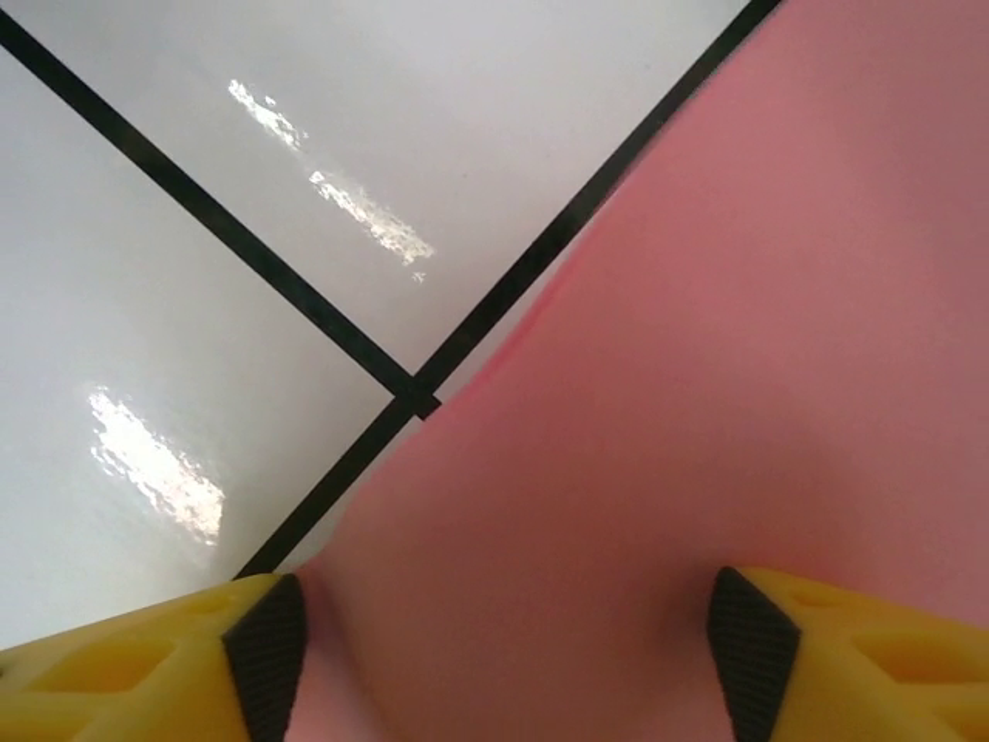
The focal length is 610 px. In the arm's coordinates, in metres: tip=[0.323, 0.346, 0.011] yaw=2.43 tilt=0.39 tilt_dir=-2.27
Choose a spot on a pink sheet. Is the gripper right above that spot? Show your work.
Pink sheet: at (744, 382)
Going straight down, the gripper lands at: (507, 602)
Offset right in the image ~ 0.035 m
Offset up in the image ~ 0.033 m
Image right, in the arm's axes = (cos(yaw), sin(yaw)) = (cos(2.43), sin(2.43)) = (-0.757, 0.653)
Image up, in the arm's axes = (-sin(yaw), cos(yaw)) = (-0.653, -0.757)
Move = offset right * image right + offset up * image up = 0.035 * (-0.757, 0.653) + 0.033 * (-0.653, -0.757) = (-0.048, -0.002) m
Target = tip + move = (0.323, 0.346) + (-0.048, -0.002) = (0.275, 0.344) m
Distance to move = sqrt((-0.048)**2 + (-0.002)**2) = 0.048 m
Lined up (within 0.02 m)? 0.048 >= 0.02, so no
